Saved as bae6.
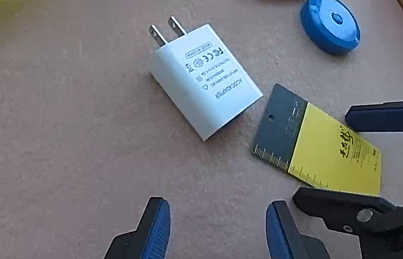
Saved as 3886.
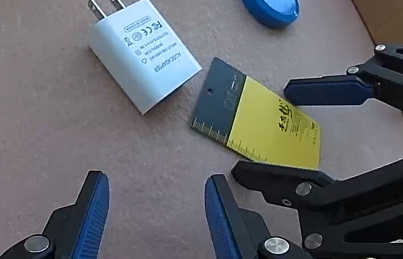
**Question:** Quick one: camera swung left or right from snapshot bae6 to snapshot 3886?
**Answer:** right

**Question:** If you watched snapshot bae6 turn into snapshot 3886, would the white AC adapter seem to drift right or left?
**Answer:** left

